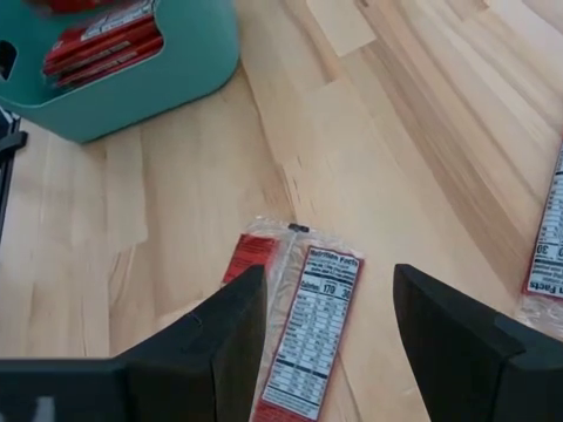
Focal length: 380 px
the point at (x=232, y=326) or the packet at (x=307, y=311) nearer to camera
the point at (x=232, y=326)
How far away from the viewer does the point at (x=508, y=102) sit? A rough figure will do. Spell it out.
twenty-eight centimetres
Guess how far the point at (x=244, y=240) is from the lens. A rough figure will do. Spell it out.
thirty-one centimetres
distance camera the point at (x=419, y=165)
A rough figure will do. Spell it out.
twenty-nine centimetres
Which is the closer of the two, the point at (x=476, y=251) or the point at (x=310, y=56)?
the point at (x=476, y=251)
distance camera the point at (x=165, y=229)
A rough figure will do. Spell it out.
thirty-six centimetres
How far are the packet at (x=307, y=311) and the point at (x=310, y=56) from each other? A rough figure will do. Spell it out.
twenty-six centimetres
